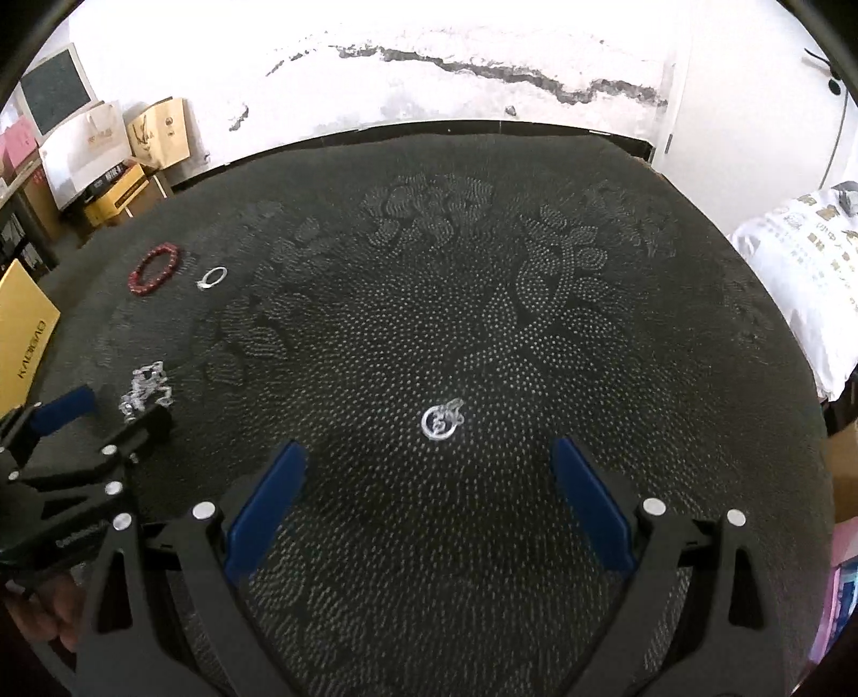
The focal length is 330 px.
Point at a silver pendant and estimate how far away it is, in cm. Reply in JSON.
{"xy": [439, 422], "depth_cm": 12.5}
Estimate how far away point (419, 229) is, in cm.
19.1
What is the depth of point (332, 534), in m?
0.103
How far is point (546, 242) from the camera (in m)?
0.179
